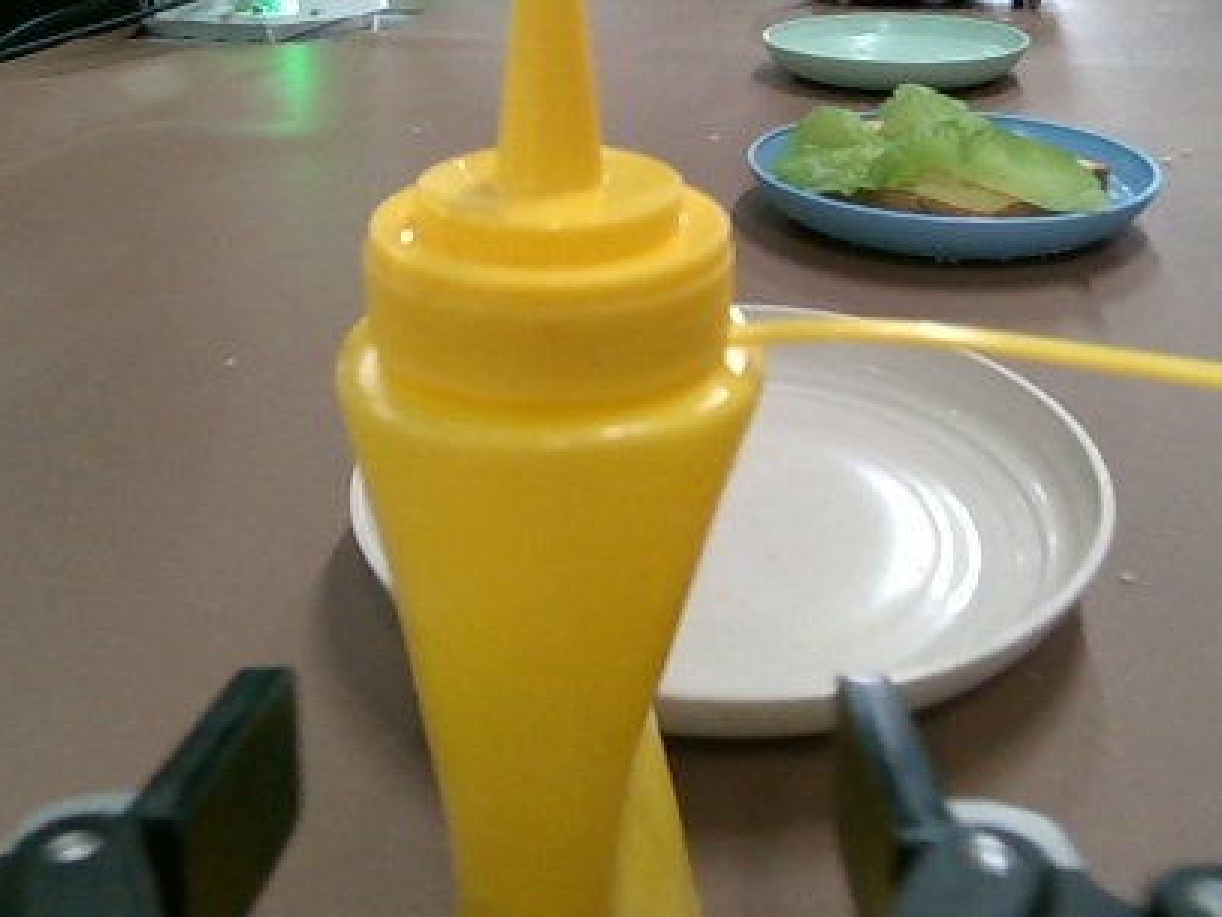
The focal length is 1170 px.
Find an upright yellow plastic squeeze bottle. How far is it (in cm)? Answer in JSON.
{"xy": [547, 562], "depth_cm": 11.2}
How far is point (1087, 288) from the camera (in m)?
0.487
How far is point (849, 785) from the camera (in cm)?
12.8
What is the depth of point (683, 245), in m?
0.111
